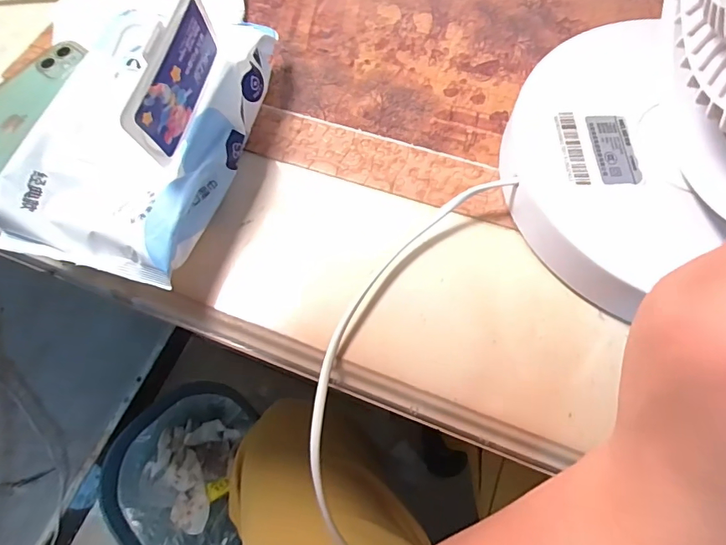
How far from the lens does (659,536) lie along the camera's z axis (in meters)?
0.132

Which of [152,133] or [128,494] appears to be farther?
[128,494]

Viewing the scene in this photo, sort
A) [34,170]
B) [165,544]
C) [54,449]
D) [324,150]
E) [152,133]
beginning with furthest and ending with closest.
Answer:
[54,449] > [165,544] > [324,150] > [34,170] > [152,133]

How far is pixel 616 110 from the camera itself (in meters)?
0.274

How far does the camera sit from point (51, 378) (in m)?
0.712

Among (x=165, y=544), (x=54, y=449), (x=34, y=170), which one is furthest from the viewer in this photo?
(x=54, y=449)

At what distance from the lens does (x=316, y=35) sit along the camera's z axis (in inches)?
14.04

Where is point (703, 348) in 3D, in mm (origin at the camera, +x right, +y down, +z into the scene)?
(84, 19, 113)

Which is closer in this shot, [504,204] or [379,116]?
[504,204]

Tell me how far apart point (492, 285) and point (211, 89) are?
20.5cm

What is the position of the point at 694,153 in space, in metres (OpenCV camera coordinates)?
(0.186, -0.067, 0.253)

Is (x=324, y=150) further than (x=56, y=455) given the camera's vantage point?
No

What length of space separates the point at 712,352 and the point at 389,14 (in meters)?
0.346

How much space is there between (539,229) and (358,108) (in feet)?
0.506

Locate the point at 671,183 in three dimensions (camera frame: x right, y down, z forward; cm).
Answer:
(17.1, -4.9, 25.1)

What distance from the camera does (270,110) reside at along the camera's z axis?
32.7 cm

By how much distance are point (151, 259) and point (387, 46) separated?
0.236m

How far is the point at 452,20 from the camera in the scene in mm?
359

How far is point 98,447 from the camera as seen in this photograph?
0.886 meters

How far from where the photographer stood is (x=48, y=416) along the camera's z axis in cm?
74.1

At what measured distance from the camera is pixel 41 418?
2.387 feet

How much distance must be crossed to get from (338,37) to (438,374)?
26.7 cm

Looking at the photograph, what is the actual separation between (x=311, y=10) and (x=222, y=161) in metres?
0.180
